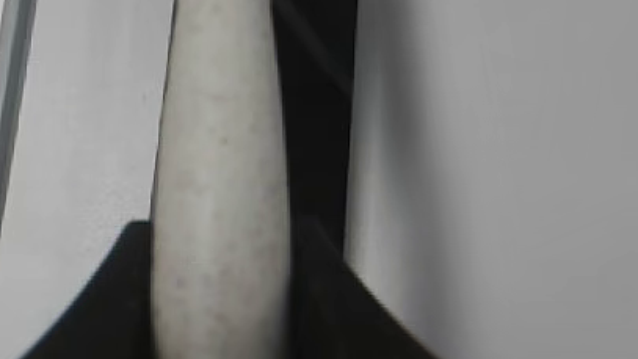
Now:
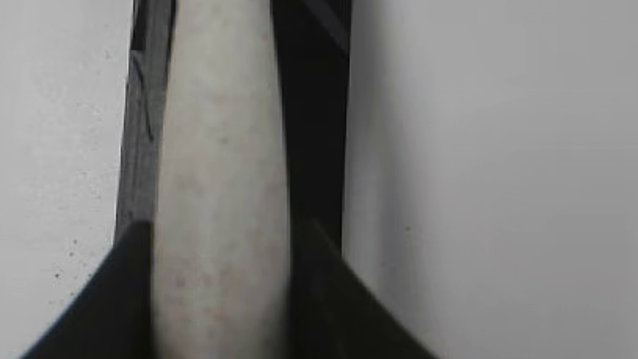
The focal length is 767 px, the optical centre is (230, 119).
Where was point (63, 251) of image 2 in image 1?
hidden
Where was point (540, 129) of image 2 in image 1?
[516, 166]
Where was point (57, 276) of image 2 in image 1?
hidden
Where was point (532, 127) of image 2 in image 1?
[509, 164]
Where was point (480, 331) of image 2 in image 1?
[465, 342]
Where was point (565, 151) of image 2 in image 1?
[538, 185]
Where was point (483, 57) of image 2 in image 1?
[467, 103]
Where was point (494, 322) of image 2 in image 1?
[477, 334]
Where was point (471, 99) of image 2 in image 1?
[456, 139]
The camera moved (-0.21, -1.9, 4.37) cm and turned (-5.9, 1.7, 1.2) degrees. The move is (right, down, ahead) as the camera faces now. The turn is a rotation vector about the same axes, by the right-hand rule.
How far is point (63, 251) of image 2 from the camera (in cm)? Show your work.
Match in image 1: hidden, so can't triangulate
Depth ~ 27.4 cm
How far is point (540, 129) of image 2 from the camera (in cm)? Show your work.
Match in image 1: (516, 166)
Lens distortion: small
Corrected for the turn = (516, 166) rotated by (5.9, -1.7, -1.2) degrees = (490, 81)
Shift in x = 490 - 540 = -50 px
Pixels from centre = 490 - 230 = 260 px
Depth = (focal length * move right - pixels from centre * move ahead) / shift = (767 * (-0.21) - 260 * 4.37) / (-50) = (-161.07 - 1136.2) / (-50) = -1297.27 / (-50) = 25.9 cm
